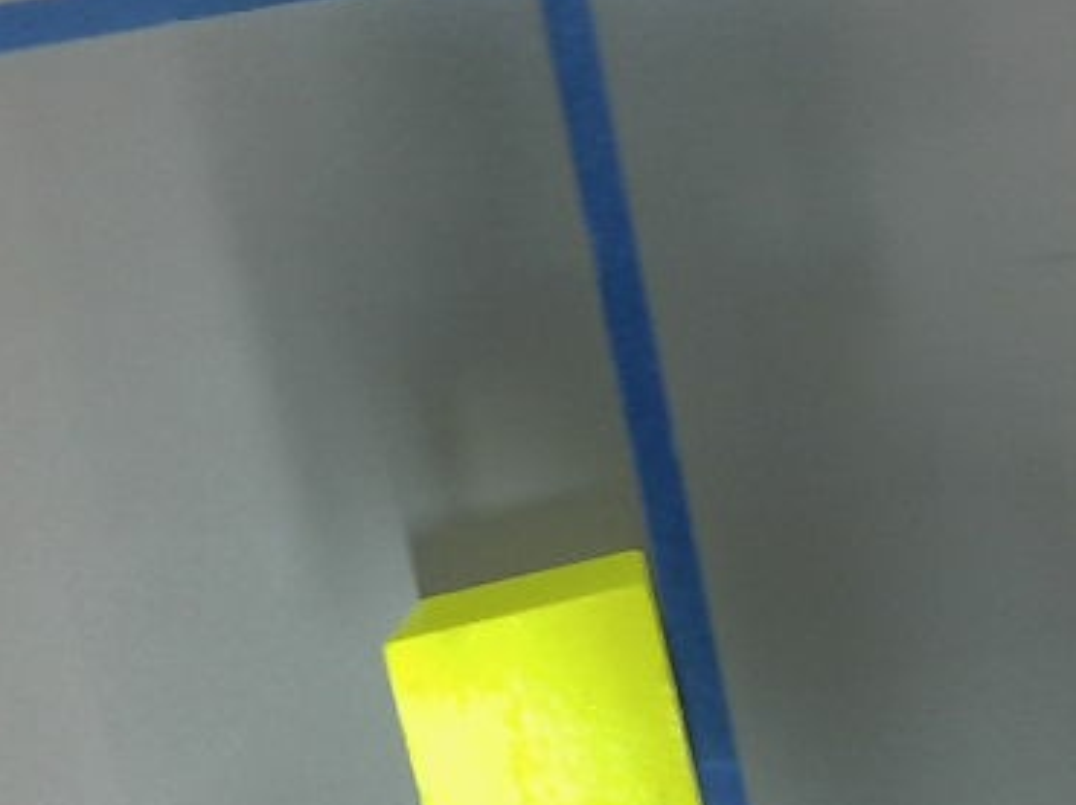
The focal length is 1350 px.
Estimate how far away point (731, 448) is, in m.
0.29
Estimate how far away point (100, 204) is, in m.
0.28
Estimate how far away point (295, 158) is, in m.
0.28
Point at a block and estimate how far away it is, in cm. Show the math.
Pixel: (542, 730)
Opposite edges: (411, 763), (679, 698)
Span in pixels = √((679 - 411)² + (763 - 698)²) = 276 px
Actual span ≈ 5.0 cm
Distance = focal length × actual span / span in pixels = 1350 × 5.0 / 276 = 24.5 cm
